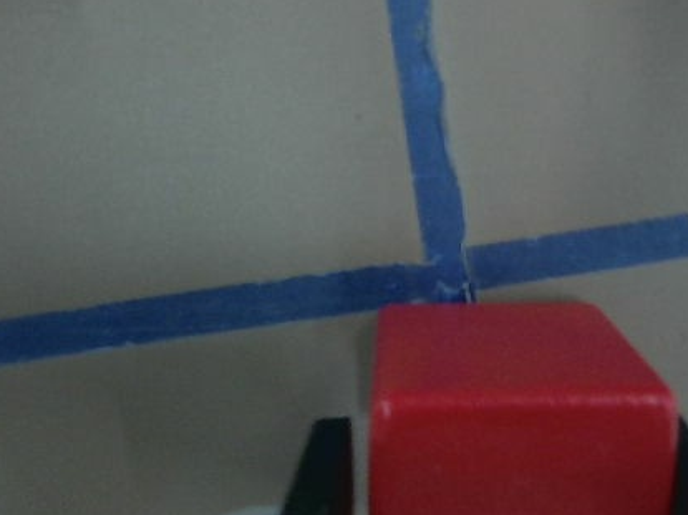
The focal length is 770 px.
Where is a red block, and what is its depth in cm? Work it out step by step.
Pixel: (524, 426)
Edge pixels: (372, 439), (675, 439)
Apparent span = 675 - 372 = 303 px
Real span ~ 4.8 cm
Depth = focal length * real span / apparent span = 770 * 4.8 / 303 = 12.2 cm
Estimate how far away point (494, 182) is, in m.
0.17
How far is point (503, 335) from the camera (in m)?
0.15
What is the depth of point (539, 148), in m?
0.17
